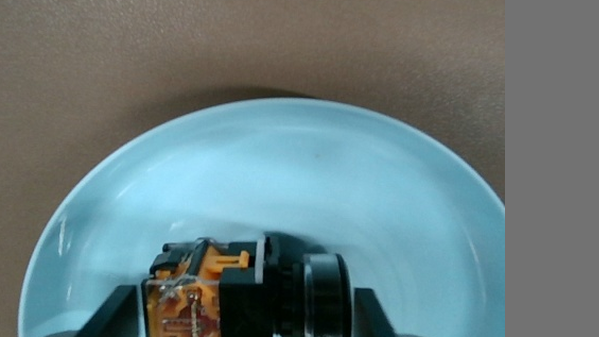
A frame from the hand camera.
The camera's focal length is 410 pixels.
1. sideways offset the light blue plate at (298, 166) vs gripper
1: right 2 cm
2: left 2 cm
1
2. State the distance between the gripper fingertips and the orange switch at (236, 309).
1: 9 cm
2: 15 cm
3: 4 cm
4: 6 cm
3
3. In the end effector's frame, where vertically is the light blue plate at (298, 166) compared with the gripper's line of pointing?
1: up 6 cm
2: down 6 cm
1
